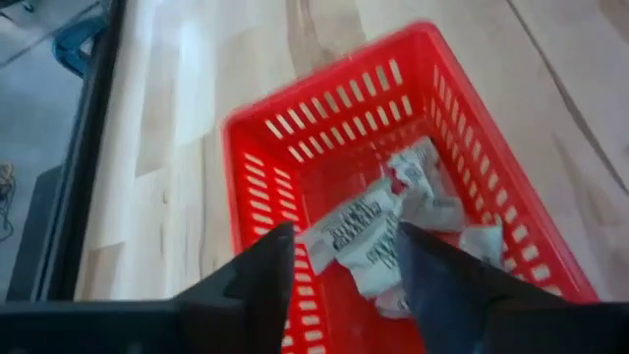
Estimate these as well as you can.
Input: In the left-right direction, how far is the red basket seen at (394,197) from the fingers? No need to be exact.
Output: Laterally, the red basket seen at (394,197) lies away from the gripper tips by 29mm right.
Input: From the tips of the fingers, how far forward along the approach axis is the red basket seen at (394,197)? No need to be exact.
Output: To be level with the red basket seen at (394,197), the gripper must still advance 52mm.
